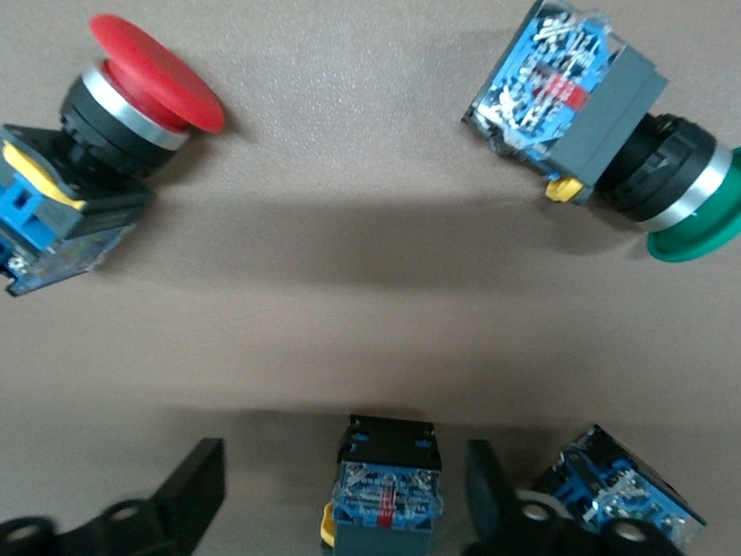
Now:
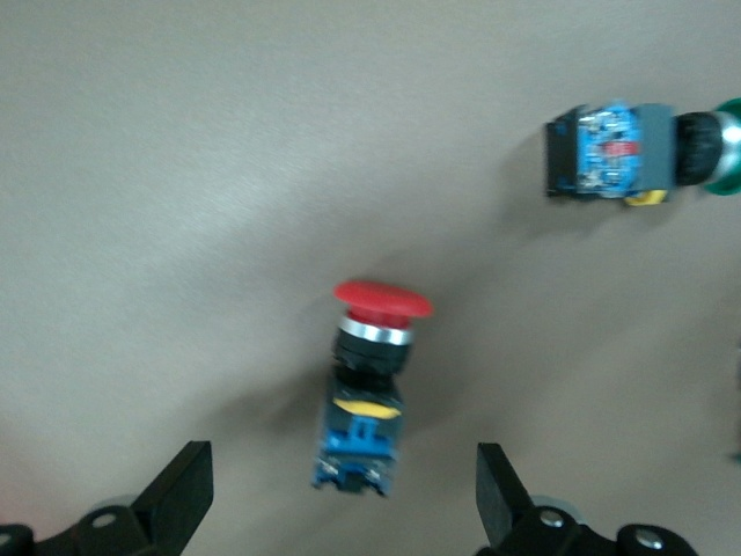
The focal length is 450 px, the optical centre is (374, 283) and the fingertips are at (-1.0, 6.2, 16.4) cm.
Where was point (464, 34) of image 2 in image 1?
out of view
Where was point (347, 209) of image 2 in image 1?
out of view
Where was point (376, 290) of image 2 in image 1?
[147, 51]
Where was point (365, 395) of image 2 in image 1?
[49, 161]
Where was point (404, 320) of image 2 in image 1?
[170, 117]
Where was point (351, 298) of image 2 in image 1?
[108, 40]
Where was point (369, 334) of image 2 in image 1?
[111, 102]
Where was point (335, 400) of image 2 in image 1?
[6, 144]
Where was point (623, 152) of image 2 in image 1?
[563, 95]
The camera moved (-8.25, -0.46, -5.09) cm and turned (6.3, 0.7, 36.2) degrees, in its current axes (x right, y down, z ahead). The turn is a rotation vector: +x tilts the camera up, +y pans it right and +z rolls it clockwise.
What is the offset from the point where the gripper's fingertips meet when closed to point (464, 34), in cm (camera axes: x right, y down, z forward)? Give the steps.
Match in image 1: out of view, so can't triangulate
Depth by eye ≈ 18.7 cm
Right of the camera = (x - centre x) · depth / focal length = (464 - 374) · 18.7 / 450 = 3.7 cm
Down from the camera = (y - centre y) · depth / focal length = (34 - 283) · 18.7 / 450 = -10.3 cm
Offset = (right, down, depth) - fingertips = (3.7, -10.3, 18.7) - (-1.0, 6.2, 16.4) = (4.7, -16.5, 2.3) cm
If I closed now, would that point be between the fingertips? no
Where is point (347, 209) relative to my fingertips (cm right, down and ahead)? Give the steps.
Match in image 1: out of view, so can't triangulate
Depth by eye ≈ 19.0 cm
Right of the camera = (x - centre x) · depth / focal length = (347 - 374) · 19.0 / 450 = -1.1 cm
Down from the camera = (y - centre y) · depth / focal length = (209 - 283) · 19.0 / 450 = -3.1 cm
Offset = (right, down, depth) - fingertips = (-1.1, -3.1, 19.0) - (-1.0, 6.2, 16.4) = (-0.1, -9.3, 2.6) cm
If I closed now, would that point be between the fingertips? no
